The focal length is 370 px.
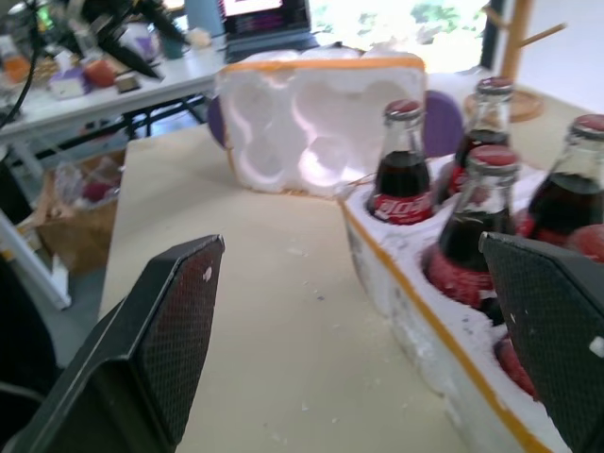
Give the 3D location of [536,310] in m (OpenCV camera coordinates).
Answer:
(0.050, 0.018, 0.077)

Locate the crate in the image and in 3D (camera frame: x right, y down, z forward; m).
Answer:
[415,310], at (0.081, 0.059, 0.256)

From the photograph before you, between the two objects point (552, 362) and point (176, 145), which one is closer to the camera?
point (552, 362)

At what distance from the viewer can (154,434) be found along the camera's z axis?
63 mm

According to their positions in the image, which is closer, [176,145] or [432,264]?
[432,264]

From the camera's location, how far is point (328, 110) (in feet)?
1.443

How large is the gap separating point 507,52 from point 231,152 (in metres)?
0.536

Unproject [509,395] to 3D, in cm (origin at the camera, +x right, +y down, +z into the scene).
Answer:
(10.9, 8.8, 19.0)

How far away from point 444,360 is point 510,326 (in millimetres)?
169

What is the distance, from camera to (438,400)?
0.930ft

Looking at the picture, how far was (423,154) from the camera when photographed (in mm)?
300

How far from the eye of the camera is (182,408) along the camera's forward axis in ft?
0.230

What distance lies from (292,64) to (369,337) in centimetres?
30.0

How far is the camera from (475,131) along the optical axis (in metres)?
0.315

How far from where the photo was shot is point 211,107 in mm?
519

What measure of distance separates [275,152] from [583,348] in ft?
1.491

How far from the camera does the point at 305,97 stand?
436 millimetres

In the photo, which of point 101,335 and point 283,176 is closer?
point 101,335
